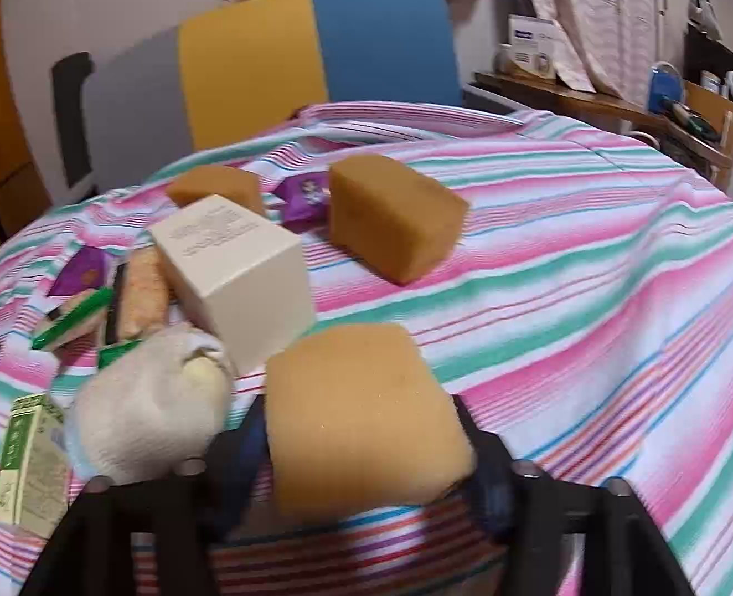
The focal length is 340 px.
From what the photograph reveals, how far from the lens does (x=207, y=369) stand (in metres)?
0.11

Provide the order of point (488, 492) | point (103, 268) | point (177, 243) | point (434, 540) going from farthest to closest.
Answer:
point (103, 268) → point (177, 243) → point (434, 540) → point (488, 492)

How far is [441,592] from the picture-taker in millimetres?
75

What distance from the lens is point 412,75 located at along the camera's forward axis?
0.76 metres

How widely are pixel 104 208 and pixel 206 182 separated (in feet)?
0.81

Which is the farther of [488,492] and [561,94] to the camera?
[561,94]

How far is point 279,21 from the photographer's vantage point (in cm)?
64.4

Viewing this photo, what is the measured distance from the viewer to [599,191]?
27.1 cm

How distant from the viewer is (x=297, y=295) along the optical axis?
0.15 m

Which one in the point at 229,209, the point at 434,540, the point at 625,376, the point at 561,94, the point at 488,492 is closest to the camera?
the point at 488,492

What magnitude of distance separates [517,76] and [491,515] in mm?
1223

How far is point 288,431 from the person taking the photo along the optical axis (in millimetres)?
88

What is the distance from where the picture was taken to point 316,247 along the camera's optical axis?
226 mm

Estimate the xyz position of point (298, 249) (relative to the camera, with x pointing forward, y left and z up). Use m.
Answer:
(0.140, 0.028, 0.020)

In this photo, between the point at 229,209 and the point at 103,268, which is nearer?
the point at 229,209

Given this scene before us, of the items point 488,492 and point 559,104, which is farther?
point 559,104

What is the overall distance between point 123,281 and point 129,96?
0.90m

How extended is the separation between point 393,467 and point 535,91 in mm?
1012

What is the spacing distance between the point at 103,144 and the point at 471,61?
127.6cm

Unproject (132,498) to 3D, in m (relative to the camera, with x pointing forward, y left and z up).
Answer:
(0.058, 0.057, -0.049)

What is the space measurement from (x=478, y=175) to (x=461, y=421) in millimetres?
266

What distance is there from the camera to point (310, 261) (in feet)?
0.70

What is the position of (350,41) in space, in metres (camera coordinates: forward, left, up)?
(0.694, 0.035, 0.663)
